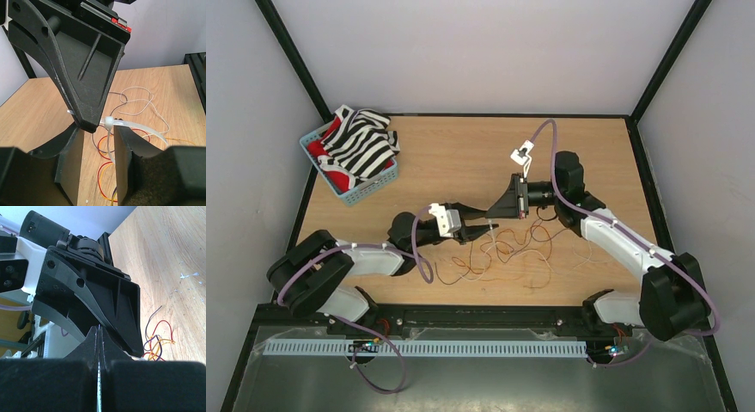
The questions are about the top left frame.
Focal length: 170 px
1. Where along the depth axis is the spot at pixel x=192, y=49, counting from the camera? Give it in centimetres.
approximately 64 centimetres
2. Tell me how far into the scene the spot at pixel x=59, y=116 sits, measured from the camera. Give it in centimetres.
approximately 53 centimetres
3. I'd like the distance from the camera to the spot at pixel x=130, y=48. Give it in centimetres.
approximately 69 centimetres
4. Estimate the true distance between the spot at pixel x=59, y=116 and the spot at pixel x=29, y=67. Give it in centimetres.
approximately 45 centimetres
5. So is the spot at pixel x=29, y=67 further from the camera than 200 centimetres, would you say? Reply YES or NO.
NO
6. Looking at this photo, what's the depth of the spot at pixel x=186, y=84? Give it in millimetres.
approximately 514 millimetres
